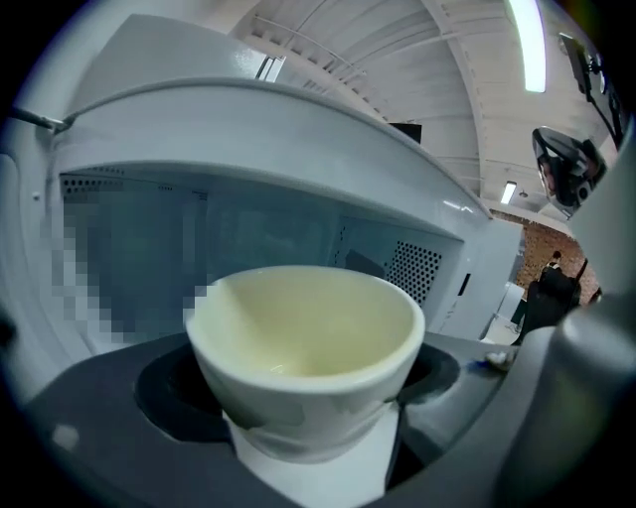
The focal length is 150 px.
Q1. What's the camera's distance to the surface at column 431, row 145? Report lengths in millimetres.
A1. 2183 mm

